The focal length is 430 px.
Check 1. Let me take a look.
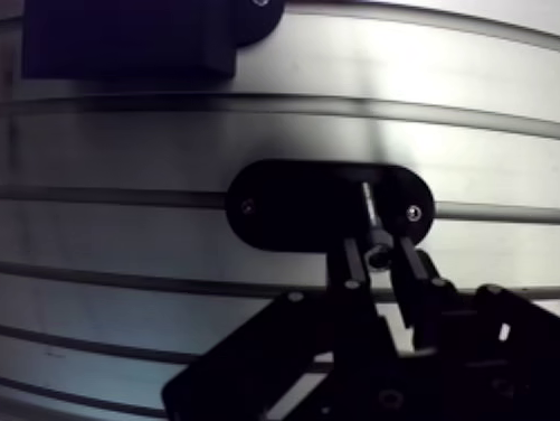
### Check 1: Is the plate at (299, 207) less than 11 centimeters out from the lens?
No.

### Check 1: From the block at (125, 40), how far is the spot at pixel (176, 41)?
About 1.8 centimeters.

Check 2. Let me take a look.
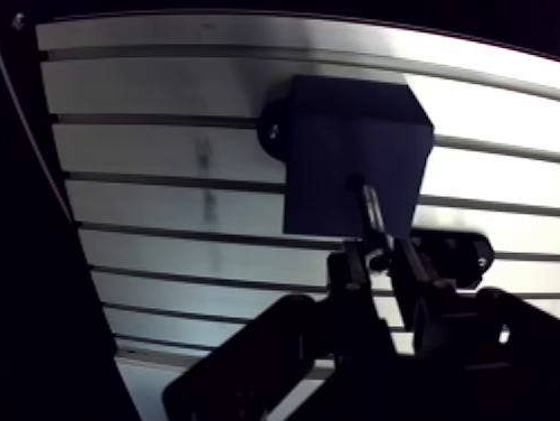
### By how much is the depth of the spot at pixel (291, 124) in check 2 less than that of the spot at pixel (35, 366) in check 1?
4.7 centimeters.

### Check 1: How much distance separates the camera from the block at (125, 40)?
About 13.2 centimeters.

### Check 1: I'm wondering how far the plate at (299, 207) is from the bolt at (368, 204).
About 3.4 centimeters.

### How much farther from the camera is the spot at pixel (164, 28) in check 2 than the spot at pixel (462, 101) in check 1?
5.1 centimeters.

